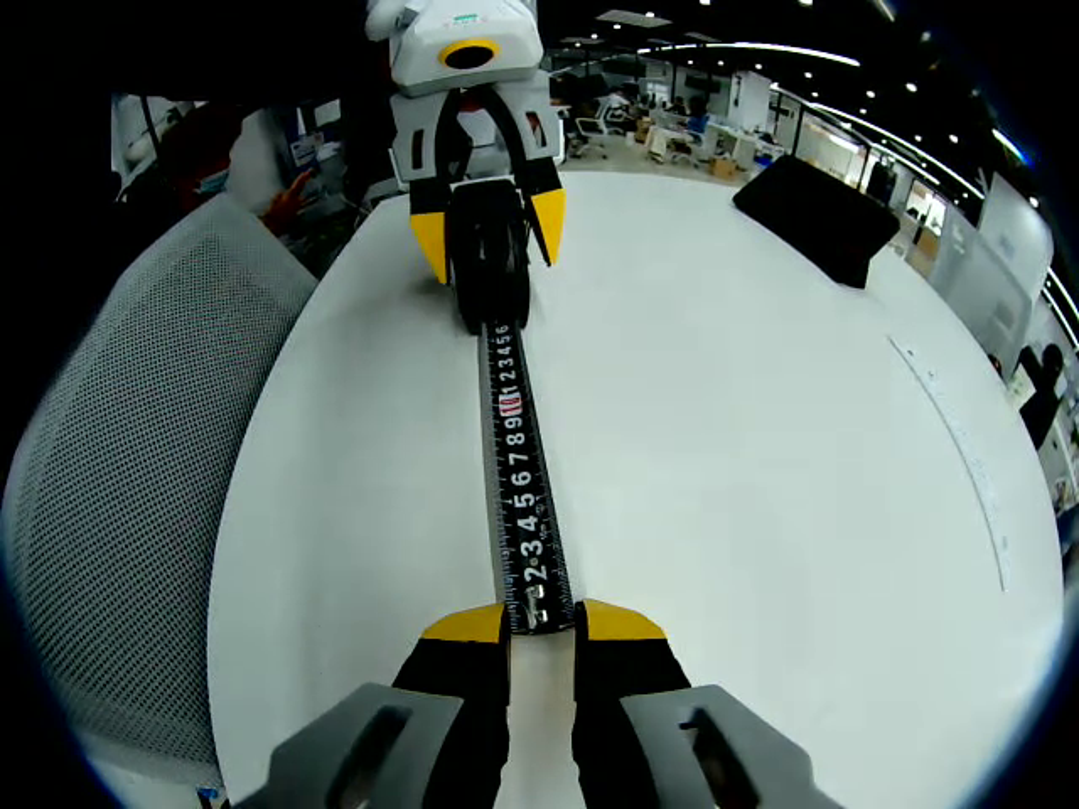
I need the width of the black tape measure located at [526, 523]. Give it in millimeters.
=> 25
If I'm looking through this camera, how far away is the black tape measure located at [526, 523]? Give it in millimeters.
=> 135
